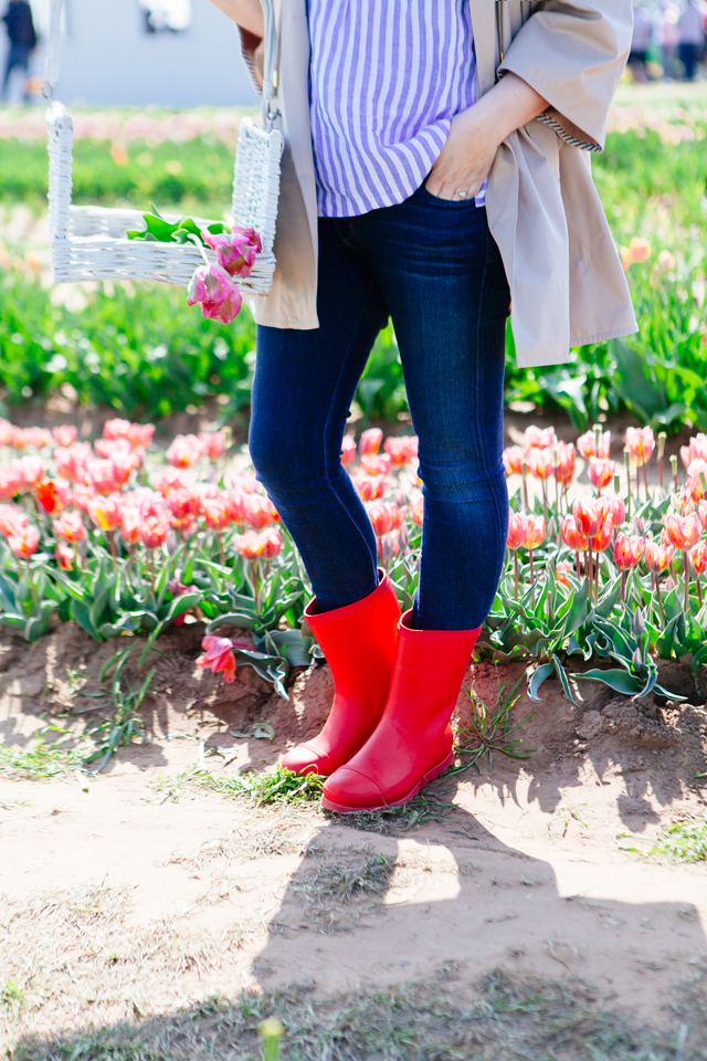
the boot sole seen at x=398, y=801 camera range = 2.2m.
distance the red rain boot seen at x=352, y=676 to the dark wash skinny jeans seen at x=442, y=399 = 0.5m.
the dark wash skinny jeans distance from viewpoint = 2.0m.
